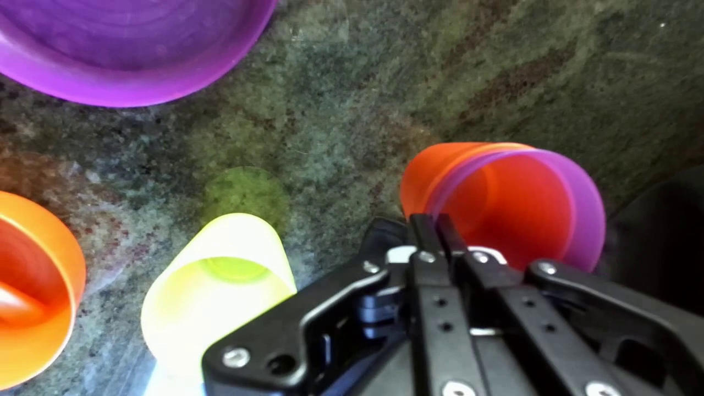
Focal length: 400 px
<question>Report the depth value at the surface at <318, 67>. [m] No need to be exact.</question>
<answer>0.25</answer>
<question>distance camera the surface at <612, 276>
[m] No need to be exact.</question>
<answer>0.34</answer>
<question>Distance of the surface at <477, 268> from the lens? [m] No need to be exact.</question>
<answer>0.12</answer>
<question>What's the distance to the surface at <212, 370> from the camera position? [m] No need to be exact.</question>
<answer>0.08</answer>
<question>Depth of the surface at <18, 295> from the viewer? [m] No need to be exact.</question>
<answer>0.25</answer>
<question>Any idea how far the surface at <212, 370> is from the surface at <18, 295>? [m] No need to be exact.</question>
<answer>0.24</answer>
